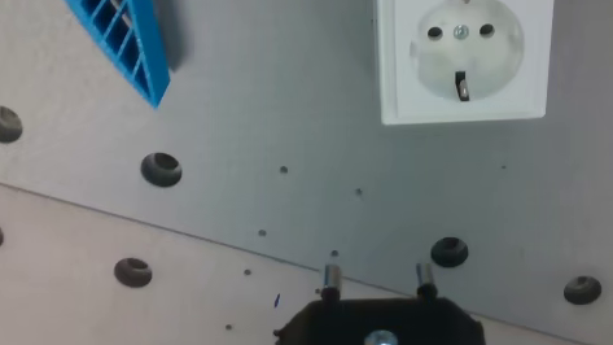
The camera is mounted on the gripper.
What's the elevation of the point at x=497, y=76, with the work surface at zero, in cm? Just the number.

4.3

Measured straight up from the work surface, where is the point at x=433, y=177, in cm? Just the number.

0.0

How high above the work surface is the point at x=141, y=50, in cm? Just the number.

3.3

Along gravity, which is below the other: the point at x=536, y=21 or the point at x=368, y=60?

point at x=368, y=60

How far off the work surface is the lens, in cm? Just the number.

31.1

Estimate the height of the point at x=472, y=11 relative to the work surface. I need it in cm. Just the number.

3.6

